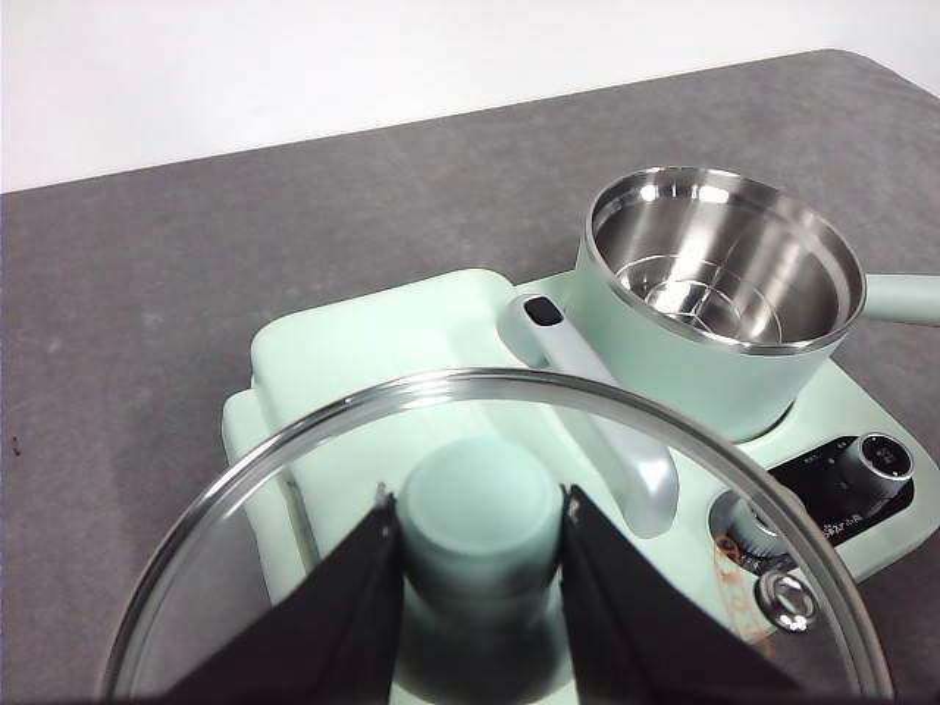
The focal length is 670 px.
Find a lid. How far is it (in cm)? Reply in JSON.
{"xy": [494, 469], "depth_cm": 11.9}
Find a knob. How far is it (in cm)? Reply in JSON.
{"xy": [876, 466], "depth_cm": 36.8}
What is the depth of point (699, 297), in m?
0.445
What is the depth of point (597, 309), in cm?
37.3
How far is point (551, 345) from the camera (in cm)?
34.5
